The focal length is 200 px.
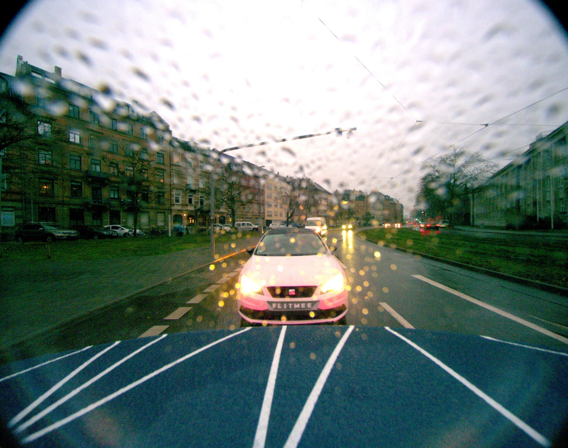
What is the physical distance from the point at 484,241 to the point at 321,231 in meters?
13.7

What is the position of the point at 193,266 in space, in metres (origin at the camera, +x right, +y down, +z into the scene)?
(-3.82, 1.68, 8.30)

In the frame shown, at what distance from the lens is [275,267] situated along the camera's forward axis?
3.49 metres

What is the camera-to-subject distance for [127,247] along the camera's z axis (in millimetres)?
13445

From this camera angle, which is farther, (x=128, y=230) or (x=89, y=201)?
(x=89, y=201)

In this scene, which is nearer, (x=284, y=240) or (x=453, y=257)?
(x=284, y=240)

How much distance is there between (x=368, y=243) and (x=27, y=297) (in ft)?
54.2

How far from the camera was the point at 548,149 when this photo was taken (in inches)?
1081

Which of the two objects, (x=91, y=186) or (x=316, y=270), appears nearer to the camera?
(x=316, y=270)

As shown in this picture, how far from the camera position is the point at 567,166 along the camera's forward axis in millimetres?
23159

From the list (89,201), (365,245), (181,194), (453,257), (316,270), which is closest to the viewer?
(316,270)

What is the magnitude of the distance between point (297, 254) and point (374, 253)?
22.9ft

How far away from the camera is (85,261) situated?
8501mm

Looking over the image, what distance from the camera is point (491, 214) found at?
52.4 meters

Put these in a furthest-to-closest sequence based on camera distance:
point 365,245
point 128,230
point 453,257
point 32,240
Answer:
1. point 128,230
2. point 32,240
3. point 365,245
4. point 453,257

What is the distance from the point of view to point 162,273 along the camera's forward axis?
22.9 feet

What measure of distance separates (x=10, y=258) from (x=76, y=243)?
22.8 ft

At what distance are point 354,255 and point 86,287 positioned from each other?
997cm

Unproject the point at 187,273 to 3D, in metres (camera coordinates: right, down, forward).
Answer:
(-3.51, 1.69, 7.16)

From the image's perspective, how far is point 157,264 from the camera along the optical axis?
27.1 ft

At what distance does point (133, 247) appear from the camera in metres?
13.7

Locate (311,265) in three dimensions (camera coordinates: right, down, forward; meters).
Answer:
(0.45, 0.68, 3.46)

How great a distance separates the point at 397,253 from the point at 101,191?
38.1 metres
